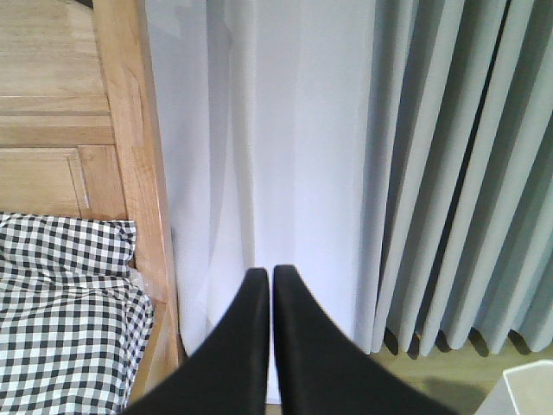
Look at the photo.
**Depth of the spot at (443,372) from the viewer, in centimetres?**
121.7 centimetres.

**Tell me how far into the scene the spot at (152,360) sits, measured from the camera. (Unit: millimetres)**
747 millimetres.

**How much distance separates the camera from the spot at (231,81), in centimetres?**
80.0 centimetres.

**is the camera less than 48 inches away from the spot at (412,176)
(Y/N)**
Y.

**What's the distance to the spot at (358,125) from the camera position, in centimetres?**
82.1 centimetres.

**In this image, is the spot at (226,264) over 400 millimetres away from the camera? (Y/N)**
Y.

